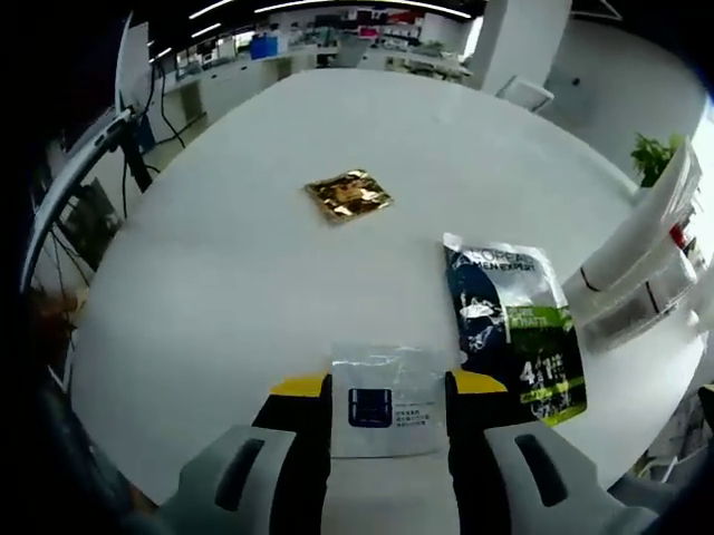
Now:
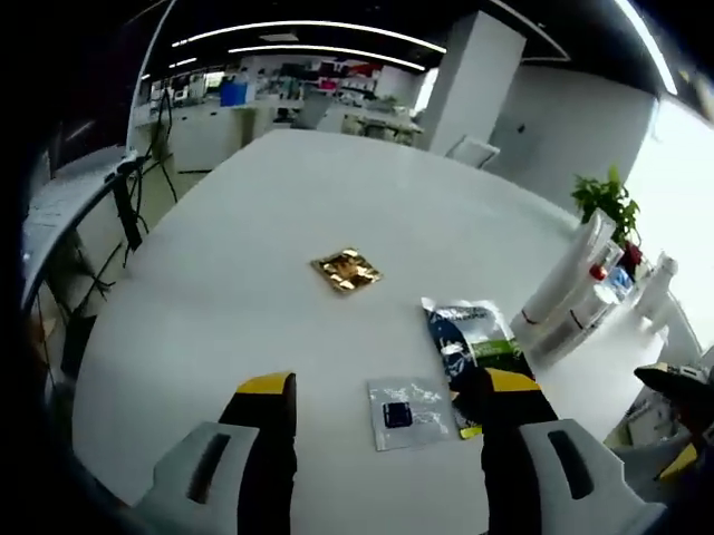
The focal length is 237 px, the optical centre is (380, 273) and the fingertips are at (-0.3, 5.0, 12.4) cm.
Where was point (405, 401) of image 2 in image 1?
[386, 388]
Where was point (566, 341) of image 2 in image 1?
[633, 325]
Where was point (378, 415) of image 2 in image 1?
[340, 401]
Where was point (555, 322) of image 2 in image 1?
[620, 293]
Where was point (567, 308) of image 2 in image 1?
[640, 277]
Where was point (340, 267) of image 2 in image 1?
[339, 189]
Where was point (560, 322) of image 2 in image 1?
[629, 296]
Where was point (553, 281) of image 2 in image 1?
[626, 236]
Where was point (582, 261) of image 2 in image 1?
[665, 214]
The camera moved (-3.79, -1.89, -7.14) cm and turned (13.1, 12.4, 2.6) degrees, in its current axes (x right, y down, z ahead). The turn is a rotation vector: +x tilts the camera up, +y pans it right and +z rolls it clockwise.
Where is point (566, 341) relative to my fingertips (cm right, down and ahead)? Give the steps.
In image 1: (633, 325)
Lens distortion: too large to triangulate
Depth by eye ≈ 19.6 cm
Right of the camera ≈ 20.9 cm
Down from the camera ≈ 7.6 cm
From the fingertips = (right, down, depth) - fingertips = (20.9, 7.6, 19.6) - (-0.3, 5.0, 12.4) = (21.2, 2.6, 7.2) cm
Between the fingers? no
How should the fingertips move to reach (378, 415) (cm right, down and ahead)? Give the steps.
In image 1: (340, 401)
Lens distortion: large, but it mostly cancels out here
Corrected for the turn = (340, 401) rotated by (-13.1, -12.4, -2.6) degrees = (280, 499)
Disparity in x = 280 - 378 = -98 px
Pixels from centre = 280 - 380 = -100 px
Depth = (focal length * move right - pixels from centre * move ahead) / disparity = (237 * (-3.79) - (-100) * (-7.14)) / (-98) = (-898.23 - 714) / (-98) = -1612.23 / (-98) = 16.5 cm
Right of the camera ≈ -0.1 cm
Down from the camera ≈ 11.4 cm
From the fingertips = (right, down, depth) - fingertips = (-0.1, 11.4, 16.5) - (-0.3, 5.0, 12.4) = (0.2, 6.4, 4.1) cm
Between the fingers? no
